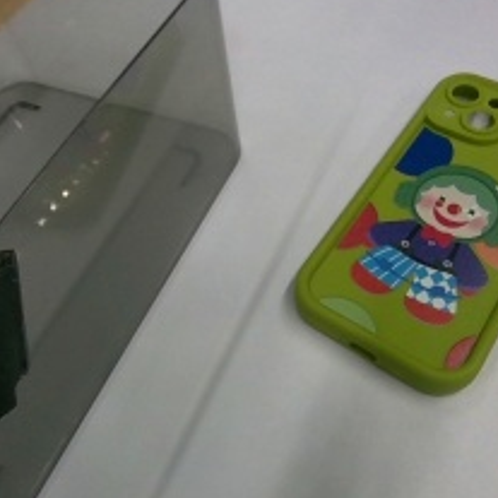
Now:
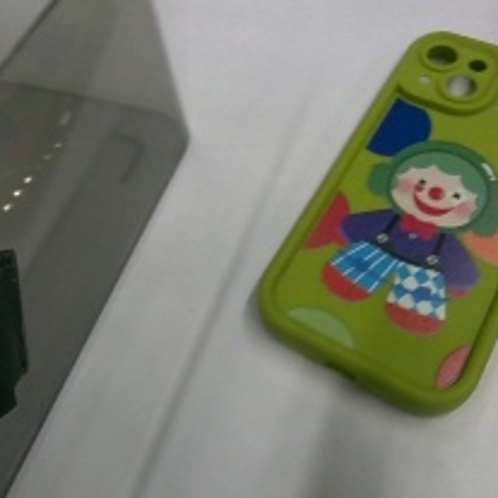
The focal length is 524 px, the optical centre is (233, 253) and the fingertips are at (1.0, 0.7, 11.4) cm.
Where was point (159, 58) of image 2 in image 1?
[220, 83]
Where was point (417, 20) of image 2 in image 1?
[446, 62]
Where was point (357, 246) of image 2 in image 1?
[382, 249]
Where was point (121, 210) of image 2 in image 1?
[179, 209]
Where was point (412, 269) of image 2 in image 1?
[429, 271]
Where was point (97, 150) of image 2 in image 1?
[160, 158]
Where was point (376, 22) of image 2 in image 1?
[409, 62]
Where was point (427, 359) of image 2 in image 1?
[438, 345]
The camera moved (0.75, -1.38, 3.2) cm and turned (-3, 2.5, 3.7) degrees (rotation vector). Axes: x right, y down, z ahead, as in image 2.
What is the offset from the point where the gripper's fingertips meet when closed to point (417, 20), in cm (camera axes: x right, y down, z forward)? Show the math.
Same point in image 1: (446, 62)
Lens distortion: small
Without the rotation = (446, 62) rotated by (3, -2.5, -3.7) degrees = (410, 21)
Shift in x = 410 - 417 = -7 px, too small to triangulate
Depth ~ 24.3 cm
Right of the camera = (x - centre x) * depth / focal length = (417 - 233) * 24.3 / 524 = 8.5 cm
Down from the camera = (y - centre y) * depth / focal length = (20 - 253) * 24.3 / 524 = -10.8 cm
Offset = (right, down, depth) - fingertips = (8.5, -10.8, 24.3) - (1.0, 0.7, 11.4) = (7.5, -11.5, 12.9) cm
Between the fingers? no
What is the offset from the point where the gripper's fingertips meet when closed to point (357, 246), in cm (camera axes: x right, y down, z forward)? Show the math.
Same point in image 1: (382, 249)
Lens distortion: small
Without the rotation = (382, 249) rotated by (3, -2.5, -3.7) degrees = (356, 213)
Shift in y = 213 - 246 = -33 px
Pixels from centre = 213 - 253 = -40 px
Depth = (focal length * move down - pixels from centre * move ahead) / shift = (524 * (-1.38) - (-40) * 3.2) / (-33) = (-723.12 - (-128)) / (-33) = -595.12 / (-33) = 18.0 cm
Right of the camera = (x - centre x) * depth / focal length = (357 - 233) * 18.0 / 524 = 4.3 cm
Down from the camera = (y - centre y) * depth / focal length = (246 - 253) * 18.0 / 524 = -0.2 cm
Offset = (right, down, depth) - fingertips = (4.3, -0.2, 18.0) - (1.0, 0.7, 11.4) = (3.3, -0.9, 6.6) cm
Between the fingers? no
